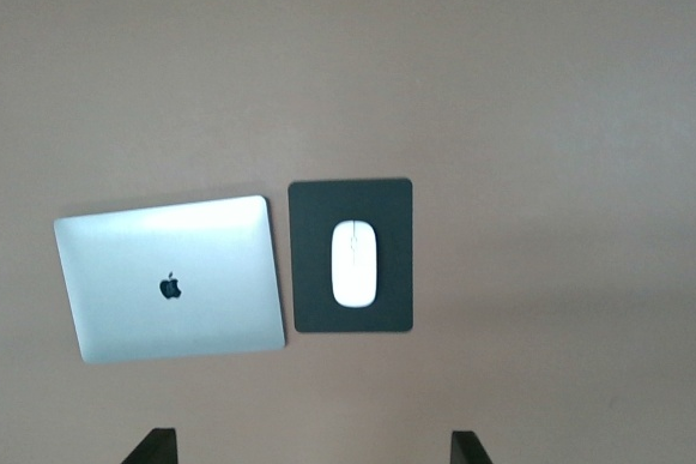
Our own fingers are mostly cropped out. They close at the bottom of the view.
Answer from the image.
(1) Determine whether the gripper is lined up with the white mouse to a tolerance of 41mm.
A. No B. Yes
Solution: A
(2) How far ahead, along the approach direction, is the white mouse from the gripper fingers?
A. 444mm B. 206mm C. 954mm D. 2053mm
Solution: A
